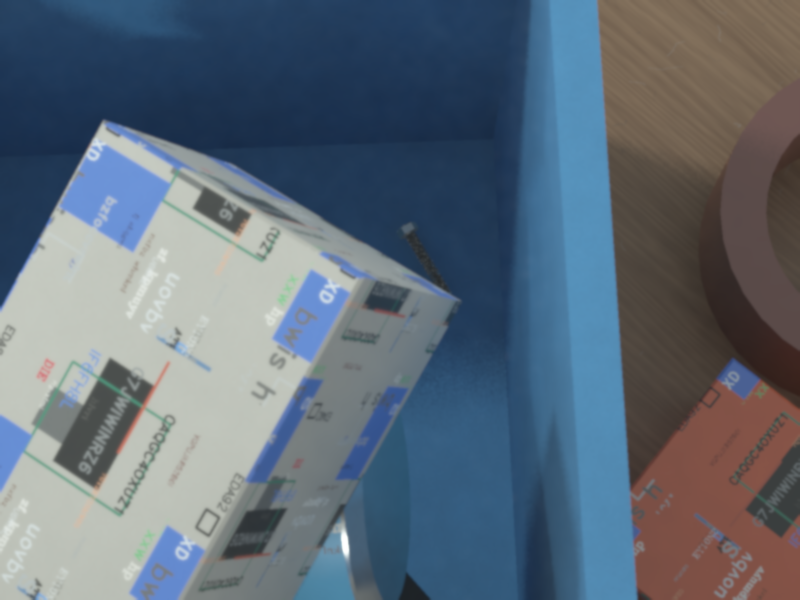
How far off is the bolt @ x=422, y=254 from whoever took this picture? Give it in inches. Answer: 28.1
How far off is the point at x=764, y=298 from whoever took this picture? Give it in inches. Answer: 26.3
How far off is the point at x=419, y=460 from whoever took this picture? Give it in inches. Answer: 27.6
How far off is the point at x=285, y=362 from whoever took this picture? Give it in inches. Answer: 17.5
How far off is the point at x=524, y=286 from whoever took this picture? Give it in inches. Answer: 24.3
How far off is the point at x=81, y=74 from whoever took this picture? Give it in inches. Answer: 25.6
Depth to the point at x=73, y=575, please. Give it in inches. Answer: 17.9
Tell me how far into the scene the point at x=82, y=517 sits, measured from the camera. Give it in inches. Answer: 17.9
